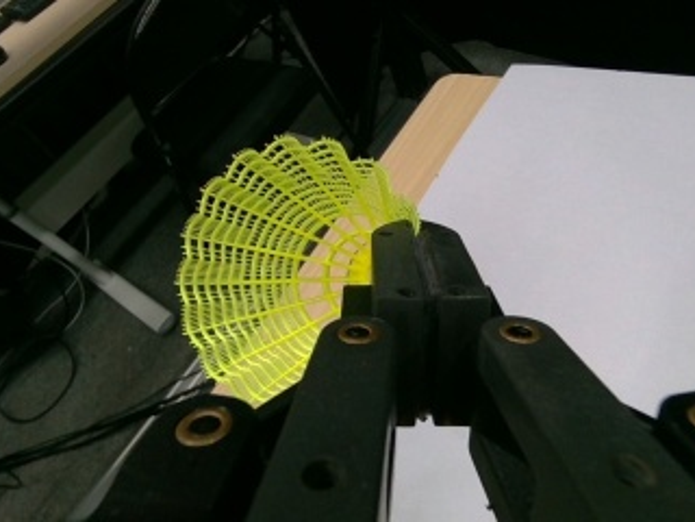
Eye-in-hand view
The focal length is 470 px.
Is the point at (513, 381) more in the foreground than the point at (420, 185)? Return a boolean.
True
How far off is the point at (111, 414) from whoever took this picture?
134.4 cm
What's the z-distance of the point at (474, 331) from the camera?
8.4 cm
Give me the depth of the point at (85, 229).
169.0 cm
